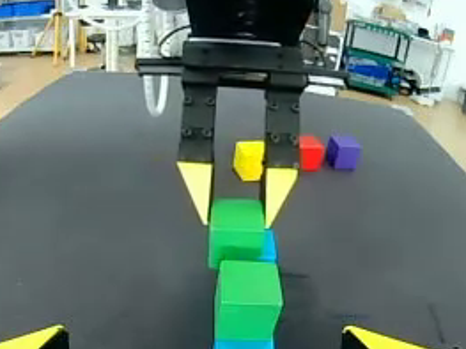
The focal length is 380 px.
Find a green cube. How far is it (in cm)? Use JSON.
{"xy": [248, 293], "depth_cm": 17.3}
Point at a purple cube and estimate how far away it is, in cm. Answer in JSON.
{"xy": [342, 151], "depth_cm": 41.3}
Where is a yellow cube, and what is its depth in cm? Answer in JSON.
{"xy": [248, 151], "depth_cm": 37.6}
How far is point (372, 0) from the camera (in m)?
3.790
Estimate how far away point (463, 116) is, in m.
3.714
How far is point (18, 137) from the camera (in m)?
0.420
